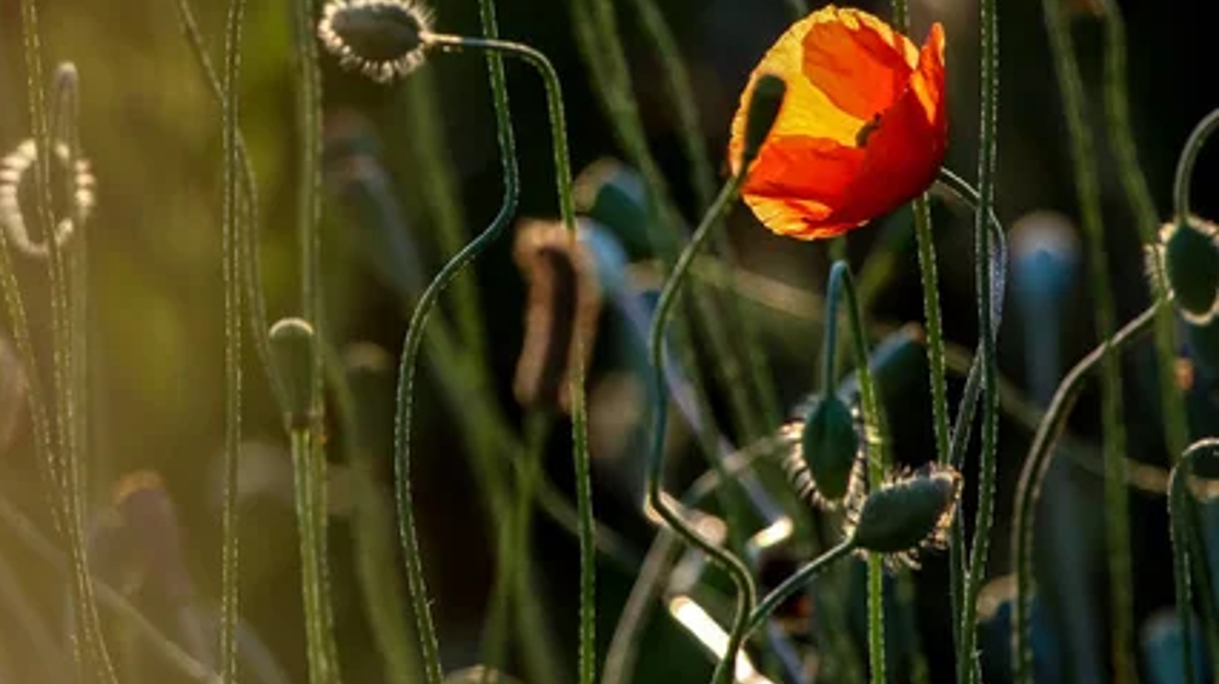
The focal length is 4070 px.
The estimated width of the red poppy flower is 5.3 cm.
